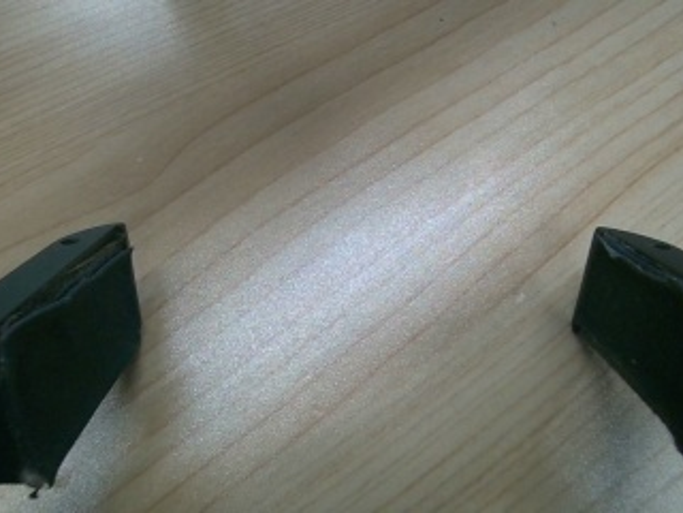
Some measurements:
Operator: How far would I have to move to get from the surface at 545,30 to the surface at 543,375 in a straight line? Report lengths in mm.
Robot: 101 mm.
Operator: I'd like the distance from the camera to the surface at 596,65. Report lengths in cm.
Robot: 13.4 cm.
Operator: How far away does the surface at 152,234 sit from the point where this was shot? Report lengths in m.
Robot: 0.104 m.
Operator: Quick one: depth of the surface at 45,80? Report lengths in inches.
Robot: 4.7 in.
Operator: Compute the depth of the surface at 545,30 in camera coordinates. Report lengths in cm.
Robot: 13.8 cm.
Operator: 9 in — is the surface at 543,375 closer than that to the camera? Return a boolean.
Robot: True
